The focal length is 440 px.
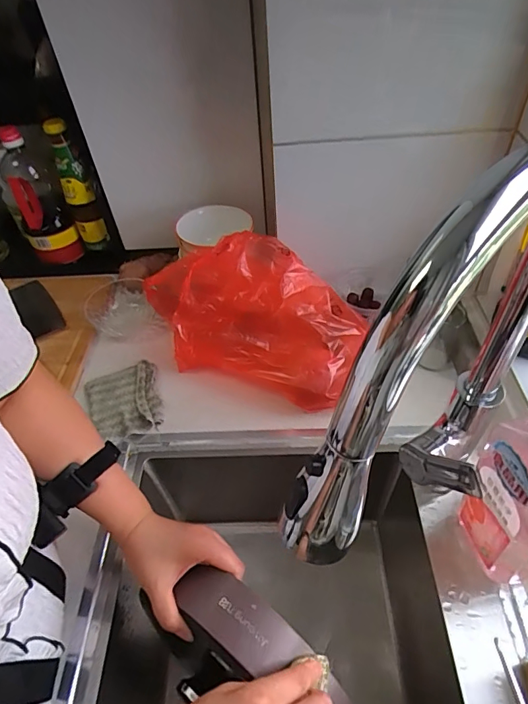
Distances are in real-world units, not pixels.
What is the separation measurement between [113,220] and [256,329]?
385 millimetres

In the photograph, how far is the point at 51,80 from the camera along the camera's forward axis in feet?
2.329

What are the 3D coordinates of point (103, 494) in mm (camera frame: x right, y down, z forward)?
(-162, 145, 445)

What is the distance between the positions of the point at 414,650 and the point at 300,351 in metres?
0.474

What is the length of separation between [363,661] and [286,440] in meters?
0.315

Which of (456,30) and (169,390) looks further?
(169,390)

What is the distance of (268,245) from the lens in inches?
23.96

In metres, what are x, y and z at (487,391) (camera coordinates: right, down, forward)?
(0.219, 0.039, 0.431)

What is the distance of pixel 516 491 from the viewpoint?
0.357 m

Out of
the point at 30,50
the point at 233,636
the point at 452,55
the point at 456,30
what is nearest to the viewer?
the point at 233,636

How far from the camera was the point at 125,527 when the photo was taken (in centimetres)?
44.1

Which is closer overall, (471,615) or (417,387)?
(471,615)

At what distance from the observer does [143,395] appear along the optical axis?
0.664 metres

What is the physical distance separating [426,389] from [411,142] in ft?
1.137

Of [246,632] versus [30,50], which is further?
[30,50]

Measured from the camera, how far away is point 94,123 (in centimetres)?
67.9

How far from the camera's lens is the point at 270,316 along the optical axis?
617 millimetres

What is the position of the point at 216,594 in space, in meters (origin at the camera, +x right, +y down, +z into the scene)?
(-0.044, 0.228, 0.413)

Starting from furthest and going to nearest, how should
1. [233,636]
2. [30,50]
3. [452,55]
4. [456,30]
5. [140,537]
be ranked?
[30,50]
[452,55]
[456,30]
[140,537]
[233,636]

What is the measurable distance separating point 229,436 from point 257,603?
25.1cm

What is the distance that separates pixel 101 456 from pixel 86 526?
6.36 inches

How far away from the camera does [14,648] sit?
35.5cm

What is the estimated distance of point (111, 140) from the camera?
2.312 ft
